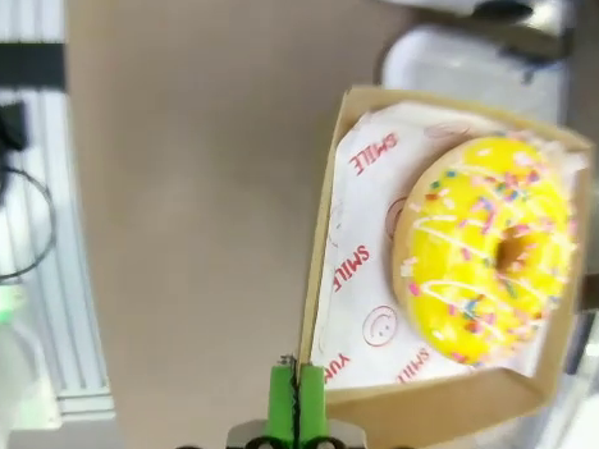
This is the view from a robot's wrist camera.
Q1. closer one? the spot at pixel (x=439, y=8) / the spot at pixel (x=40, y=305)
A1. The spot at pixel (x=439, y=8).

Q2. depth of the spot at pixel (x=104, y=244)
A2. 0.405 meters.

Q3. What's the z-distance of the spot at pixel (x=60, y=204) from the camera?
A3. 0.519 meters.

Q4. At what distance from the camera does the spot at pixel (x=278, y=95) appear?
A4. 0.410 meters.

